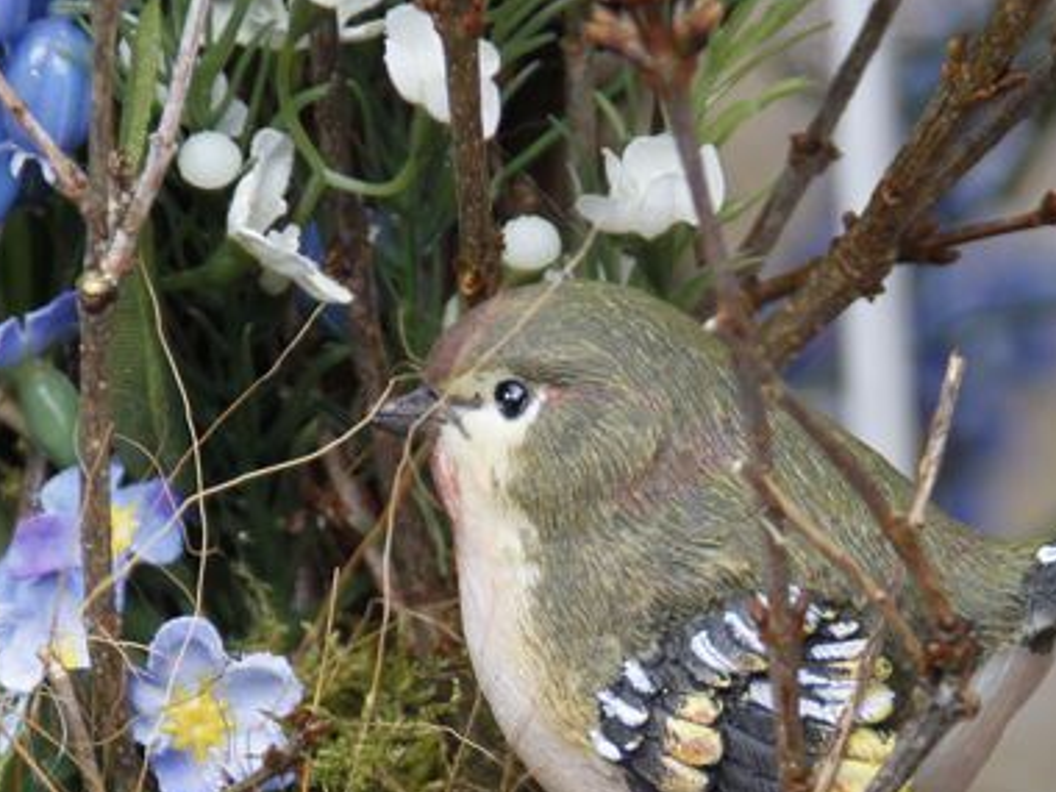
the decorative bird figurine at (682, 584) distance to camera: 13.3 in.
